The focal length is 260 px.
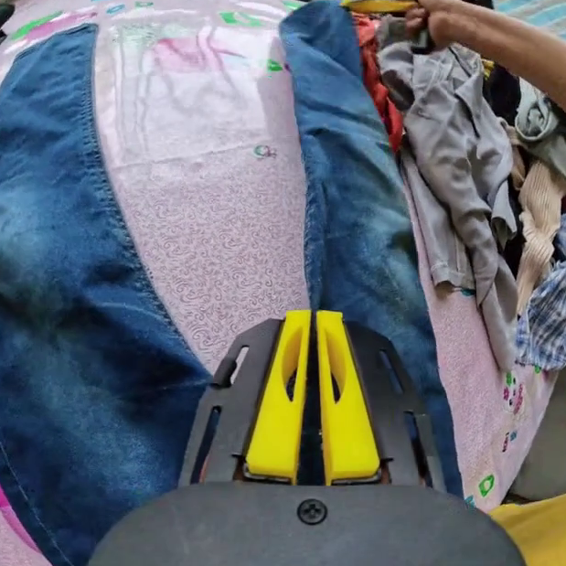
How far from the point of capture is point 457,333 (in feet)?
1.08

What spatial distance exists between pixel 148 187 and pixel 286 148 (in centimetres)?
16.4

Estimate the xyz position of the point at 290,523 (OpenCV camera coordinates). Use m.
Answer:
(0.000, 0.049, 0.038)

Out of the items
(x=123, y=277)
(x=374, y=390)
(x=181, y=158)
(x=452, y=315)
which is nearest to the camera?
(x=374, y=390)

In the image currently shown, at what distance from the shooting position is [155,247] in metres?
0.21

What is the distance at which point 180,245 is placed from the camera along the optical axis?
0.707ft

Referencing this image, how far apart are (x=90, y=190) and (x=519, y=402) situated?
2.615 feet

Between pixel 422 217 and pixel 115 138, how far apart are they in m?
0.40

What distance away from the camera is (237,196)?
25.0 centimetres

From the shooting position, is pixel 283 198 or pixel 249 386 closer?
pixel 249 386

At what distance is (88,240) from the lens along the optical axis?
0.16 metres

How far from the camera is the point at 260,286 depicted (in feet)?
0.75

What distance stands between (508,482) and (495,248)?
508 mm

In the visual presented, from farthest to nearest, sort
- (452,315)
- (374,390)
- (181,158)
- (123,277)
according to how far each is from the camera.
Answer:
(452,315), (181,158), (123,277), (374,390)

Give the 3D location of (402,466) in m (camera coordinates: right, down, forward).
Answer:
(0.031, 0.048, 0.052)

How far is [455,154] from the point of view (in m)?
0.32

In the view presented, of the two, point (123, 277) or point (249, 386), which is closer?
point (249, 386)

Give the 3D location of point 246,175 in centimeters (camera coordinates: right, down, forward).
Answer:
(-3.9, -11.4, 26.1)

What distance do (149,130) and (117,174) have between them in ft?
0.22

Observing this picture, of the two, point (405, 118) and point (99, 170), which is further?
point (405, 118)

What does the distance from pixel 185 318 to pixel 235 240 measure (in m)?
0.08

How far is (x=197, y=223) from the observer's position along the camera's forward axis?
226 millimetres

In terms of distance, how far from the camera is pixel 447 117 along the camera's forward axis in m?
0.32
